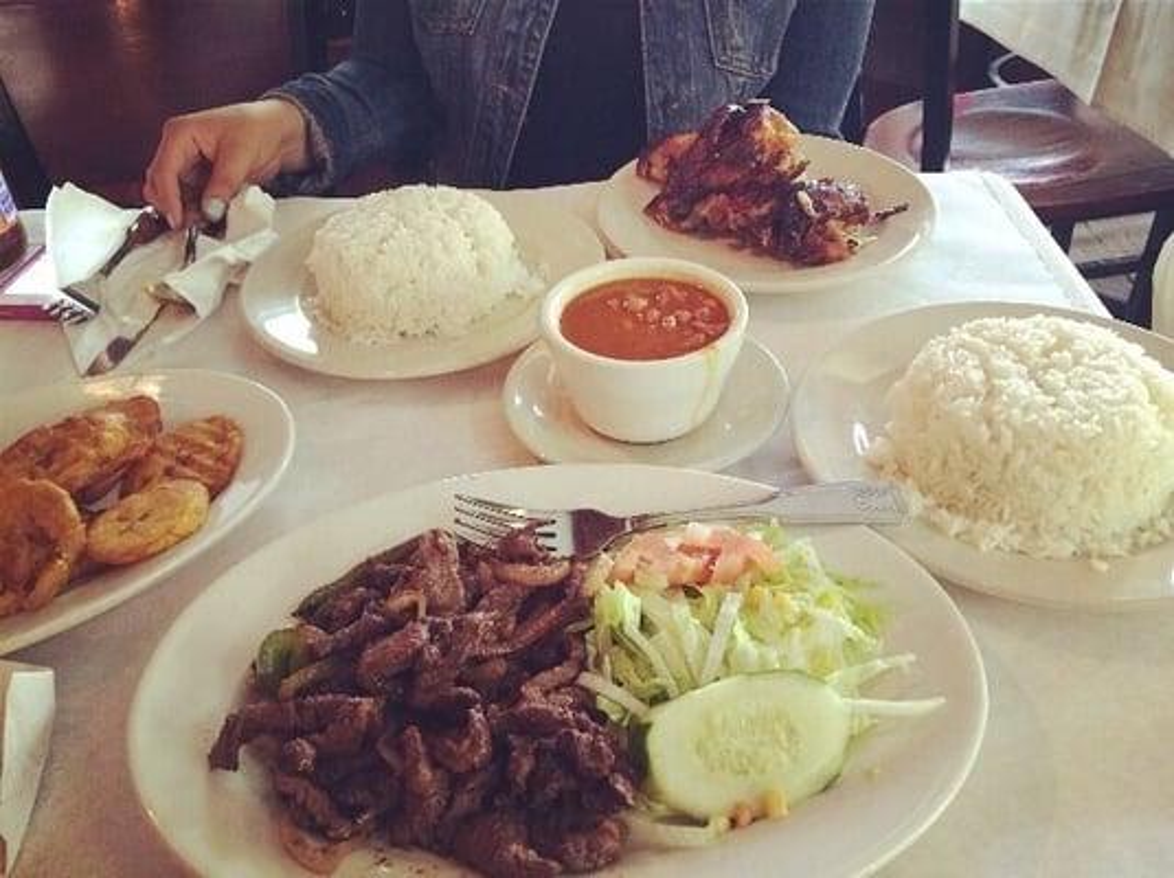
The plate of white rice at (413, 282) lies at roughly 1043 mm from the camera.
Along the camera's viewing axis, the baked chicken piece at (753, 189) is 1113 mm out.
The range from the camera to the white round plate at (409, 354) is 1016 mm.
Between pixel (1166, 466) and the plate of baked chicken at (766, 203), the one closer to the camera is pixel (1166, 466).
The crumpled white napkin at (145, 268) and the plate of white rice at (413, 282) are 180 mm apart.
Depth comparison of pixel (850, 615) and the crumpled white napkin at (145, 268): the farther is the crumpled white napkin at (145, 268).
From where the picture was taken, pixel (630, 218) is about 1140 mm away.
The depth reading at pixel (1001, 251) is 1085 mm.
